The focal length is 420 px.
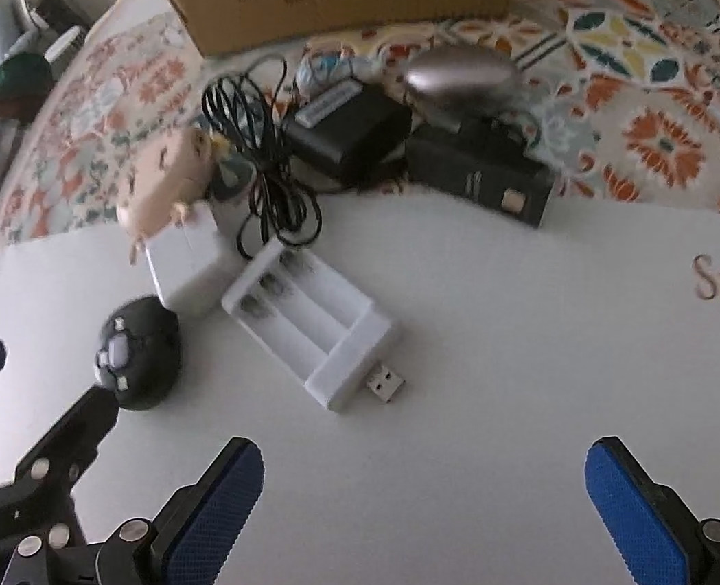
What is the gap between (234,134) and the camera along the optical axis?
0.213 m

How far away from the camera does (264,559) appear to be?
0.160 meters

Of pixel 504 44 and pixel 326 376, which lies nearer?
pixel 326 376

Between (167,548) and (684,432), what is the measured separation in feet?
0.629

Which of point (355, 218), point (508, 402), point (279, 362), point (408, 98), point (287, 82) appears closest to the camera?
point (508, 402)

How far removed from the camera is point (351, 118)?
0.192 meters

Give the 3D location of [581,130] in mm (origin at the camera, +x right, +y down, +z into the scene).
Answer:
(117, -91, 196)

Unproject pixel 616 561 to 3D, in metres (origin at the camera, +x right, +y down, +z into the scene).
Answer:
(0.103, 0.112, 0.125)

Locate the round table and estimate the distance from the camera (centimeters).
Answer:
(554, 368), 16.0 centimeters

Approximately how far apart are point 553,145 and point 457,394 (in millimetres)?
138

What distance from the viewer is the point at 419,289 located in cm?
18.6

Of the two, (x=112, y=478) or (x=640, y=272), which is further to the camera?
(x=112, y=478)

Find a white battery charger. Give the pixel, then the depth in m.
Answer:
(314,325), 0.188 m

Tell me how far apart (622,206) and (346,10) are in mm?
215

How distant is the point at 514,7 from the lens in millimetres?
245

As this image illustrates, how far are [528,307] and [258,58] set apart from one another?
0.260m

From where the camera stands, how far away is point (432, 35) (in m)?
0.246

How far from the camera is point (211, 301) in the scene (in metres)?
0.198

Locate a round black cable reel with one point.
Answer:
(139, 352)

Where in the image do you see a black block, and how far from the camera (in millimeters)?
(478, 174), 174 millimeters

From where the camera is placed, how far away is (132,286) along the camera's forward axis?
0.229 metres

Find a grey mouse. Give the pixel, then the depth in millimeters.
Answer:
(461, 75), 194 millimeters

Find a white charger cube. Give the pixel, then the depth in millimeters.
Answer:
(186, 264), 187 millimeters
